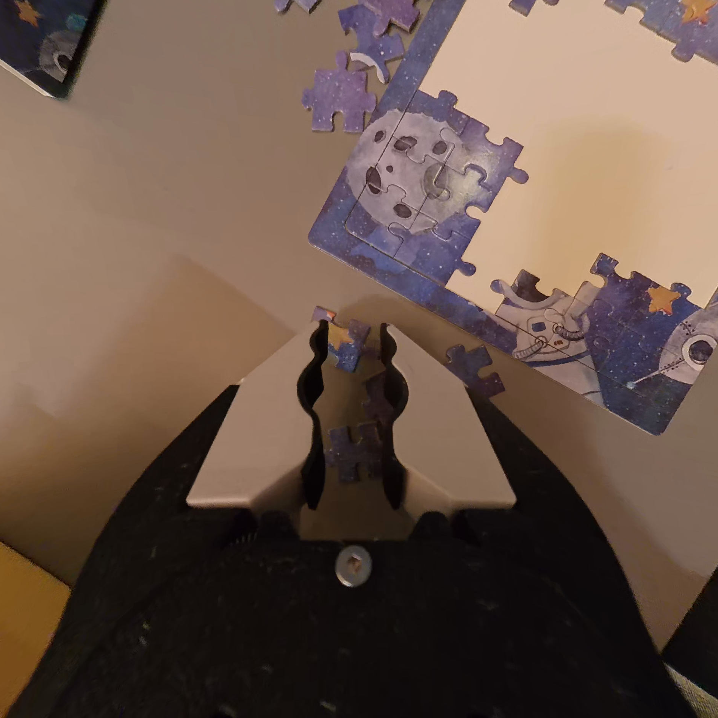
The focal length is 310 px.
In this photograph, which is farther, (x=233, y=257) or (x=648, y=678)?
(x=233, y=257)

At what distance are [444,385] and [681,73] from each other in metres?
0.215

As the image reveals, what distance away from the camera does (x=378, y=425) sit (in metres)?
0.167

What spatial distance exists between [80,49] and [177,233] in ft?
0.356

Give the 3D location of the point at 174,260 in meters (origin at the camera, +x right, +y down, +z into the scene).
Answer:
(-0.100, -0.054, 0.165)

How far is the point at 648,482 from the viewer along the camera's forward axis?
0.541 ft

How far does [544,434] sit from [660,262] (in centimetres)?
10.8

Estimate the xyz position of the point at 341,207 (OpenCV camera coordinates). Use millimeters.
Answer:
(-10, -81, 162)

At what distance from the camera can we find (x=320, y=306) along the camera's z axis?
6.50 inches

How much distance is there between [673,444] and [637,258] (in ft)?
0.330

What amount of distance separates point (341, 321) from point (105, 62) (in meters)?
0.186

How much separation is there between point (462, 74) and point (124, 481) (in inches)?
11.21

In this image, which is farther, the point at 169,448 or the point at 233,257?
the point at 233,257

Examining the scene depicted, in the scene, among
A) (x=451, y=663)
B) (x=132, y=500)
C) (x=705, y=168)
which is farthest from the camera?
(x=705, y=168)

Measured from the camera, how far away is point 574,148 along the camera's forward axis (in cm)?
15.8

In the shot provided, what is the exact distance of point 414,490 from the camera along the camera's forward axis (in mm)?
70

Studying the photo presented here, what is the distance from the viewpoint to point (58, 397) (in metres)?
0.169

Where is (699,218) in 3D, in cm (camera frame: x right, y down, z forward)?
(17.7, -7.3, 15.8)

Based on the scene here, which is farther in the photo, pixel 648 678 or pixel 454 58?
pixel 454 58

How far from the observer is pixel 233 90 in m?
0.161

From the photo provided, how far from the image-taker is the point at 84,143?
0.163 metres

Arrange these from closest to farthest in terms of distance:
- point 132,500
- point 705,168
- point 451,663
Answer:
point 451,663 → point 132,500 → point 705,168

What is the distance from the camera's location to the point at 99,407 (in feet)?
0.556
